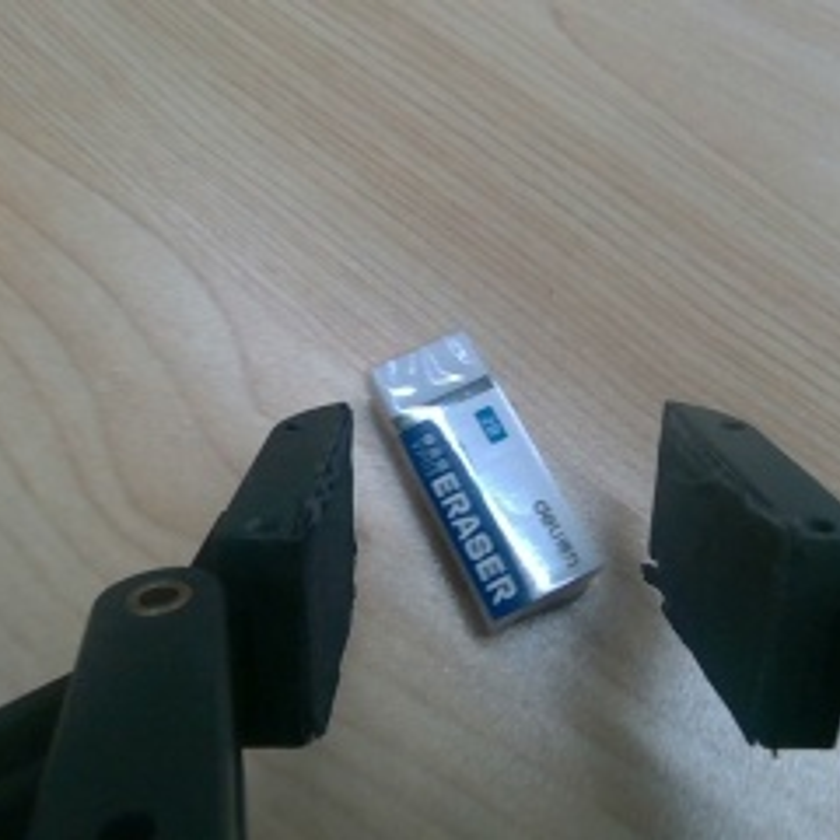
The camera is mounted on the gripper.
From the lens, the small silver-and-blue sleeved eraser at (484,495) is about 11cm away.
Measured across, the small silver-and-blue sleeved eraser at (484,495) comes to 2cm.
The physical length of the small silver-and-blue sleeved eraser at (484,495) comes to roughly 4cm.
